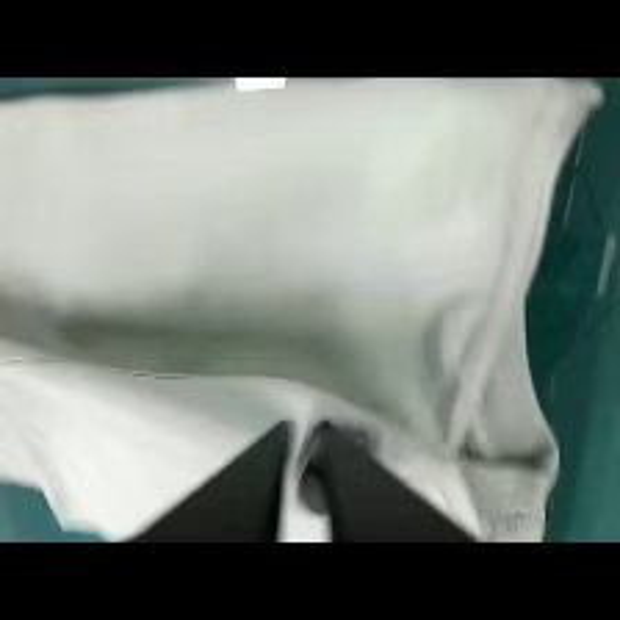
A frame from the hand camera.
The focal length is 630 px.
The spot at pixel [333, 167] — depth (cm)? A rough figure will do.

The spot at pixel [333, 167] sits about 25 cm away.

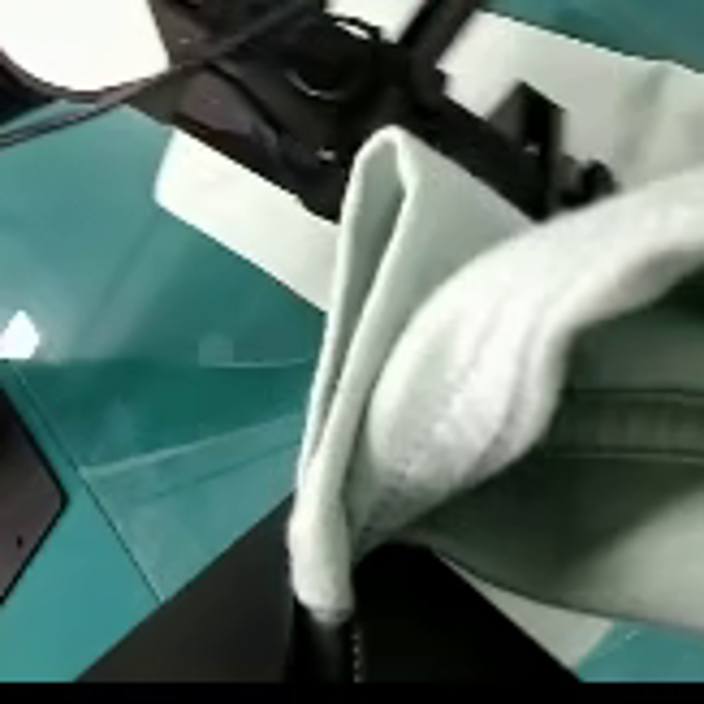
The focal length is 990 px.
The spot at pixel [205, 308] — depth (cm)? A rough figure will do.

The spot at pixel [205, 308] sits about 59 cm away.

